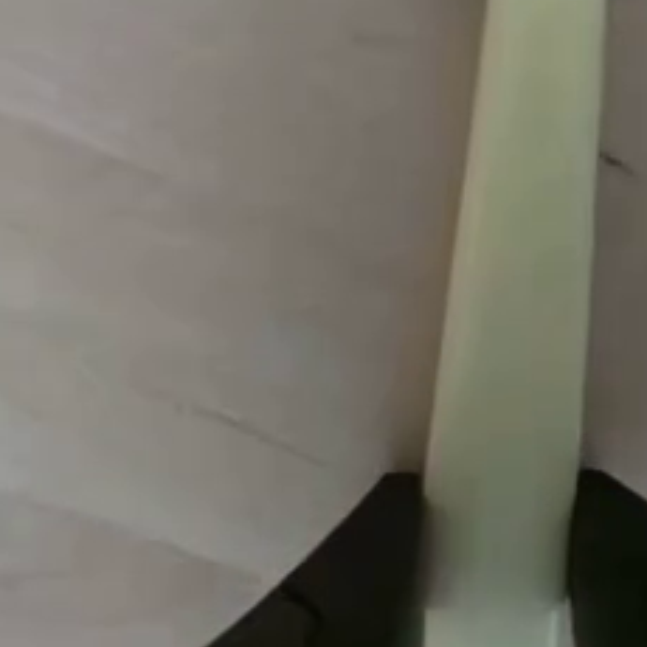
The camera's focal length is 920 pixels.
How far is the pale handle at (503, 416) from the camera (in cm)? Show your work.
Physical span ≈ 1.4 cm
Opposite edges: (435, 411), (581, 422)
Span in pixels = √((581 − 435)² + (422 − 411)²) = 146 px
Distance from the camera = focal length × physical span / span in pixels = 920 × 1.4 / 146 = 8.8 cm
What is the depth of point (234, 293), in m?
0.087
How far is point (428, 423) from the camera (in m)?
0.093
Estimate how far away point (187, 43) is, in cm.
7.8
